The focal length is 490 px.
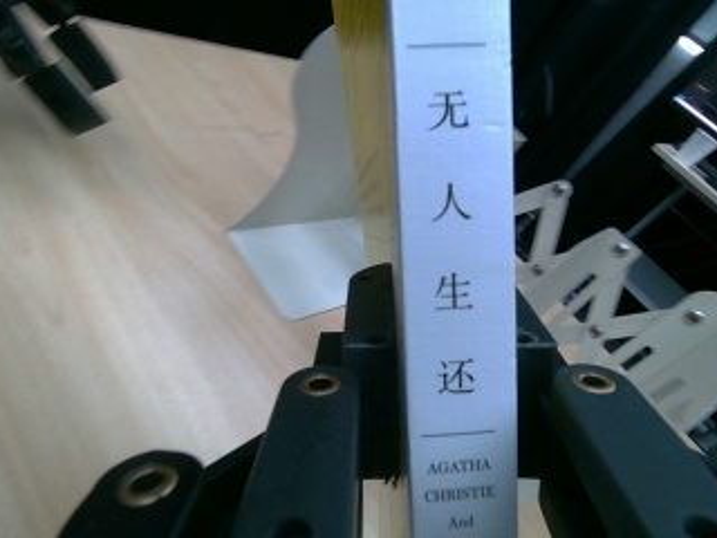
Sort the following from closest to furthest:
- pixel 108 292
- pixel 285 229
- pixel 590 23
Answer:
pixel 108 292 → pixel 285 229 → pixel 590 23

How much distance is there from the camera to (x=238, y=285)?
32.7 cm

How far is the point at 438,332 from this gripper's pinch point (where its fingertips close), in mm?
45

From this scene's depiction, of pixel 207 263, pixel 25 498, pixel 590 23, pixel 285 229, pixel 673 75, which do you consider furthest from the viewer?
pixel 673 75

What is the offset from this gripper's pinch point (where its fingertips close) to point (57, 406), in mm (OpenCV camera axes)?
(-150, 54, 113)

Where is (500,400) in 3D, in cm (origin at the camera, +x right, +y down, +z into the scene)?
(2.0, 1.9, 6.8)

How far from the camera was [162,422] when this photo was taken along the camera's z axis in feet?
0.797

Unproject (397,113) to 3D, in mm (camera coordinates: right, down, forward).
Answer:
(5, -20, 64)

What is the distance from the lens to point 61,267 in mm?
273

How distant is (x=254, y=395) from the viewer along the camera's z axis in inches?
10.89

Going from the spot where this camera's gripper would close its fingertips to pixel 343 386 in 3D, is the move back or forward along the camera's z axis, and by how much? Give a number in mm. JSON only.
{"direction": "back", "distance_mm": 38}

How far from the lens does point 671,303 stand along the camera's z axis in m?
1.783

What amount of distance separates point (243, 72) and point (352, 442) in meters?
0.544

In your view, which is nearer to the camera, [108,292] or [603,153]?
[108,292]

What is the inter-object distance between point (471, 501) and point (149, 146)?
0.376 meters

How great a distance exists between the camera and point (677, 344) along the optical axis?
11.64 inches

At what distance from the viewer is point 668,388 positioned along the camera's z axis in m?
0.300

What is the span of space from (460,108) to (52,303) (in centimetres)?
26.2

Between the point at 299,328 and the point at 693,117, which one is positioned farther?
the point at 693,117

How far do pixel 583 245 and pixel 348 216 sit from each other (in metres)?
0.203

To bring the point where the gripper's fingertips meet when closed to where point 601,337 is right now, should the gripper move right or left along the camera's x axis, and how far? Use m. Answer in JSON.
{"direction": "right", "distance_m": 0.153}

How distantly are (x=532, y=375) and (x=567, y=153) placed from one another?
216.9 centimetres

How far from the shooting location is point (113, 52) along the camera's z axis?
1.440 feet

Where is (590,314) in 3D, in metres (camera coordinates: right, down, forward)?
(0.161, 0.032, 0.328)

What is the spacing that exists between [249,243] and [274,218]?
32mm

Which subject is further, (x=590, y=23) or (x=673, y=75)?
(x=673, y=75)

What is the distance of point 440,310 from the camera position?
6.7cm
